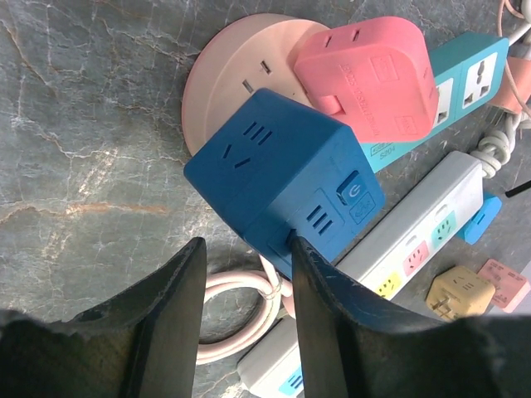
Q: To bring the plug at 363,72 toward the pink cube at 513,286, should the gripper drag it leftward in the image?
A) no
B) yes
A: A) no
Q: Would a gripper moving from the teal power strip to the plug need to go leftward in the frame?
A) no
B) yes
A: B) yes
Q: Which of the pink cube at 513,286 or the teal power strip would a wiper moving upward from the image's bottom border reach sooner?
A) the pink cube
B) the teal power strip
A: A) the pink cube
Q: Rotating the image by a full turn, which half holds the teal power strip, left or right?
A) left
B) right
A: B) right
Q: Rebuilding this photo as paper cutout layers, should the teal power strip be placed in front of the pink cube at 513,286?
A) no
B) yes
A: B) yes
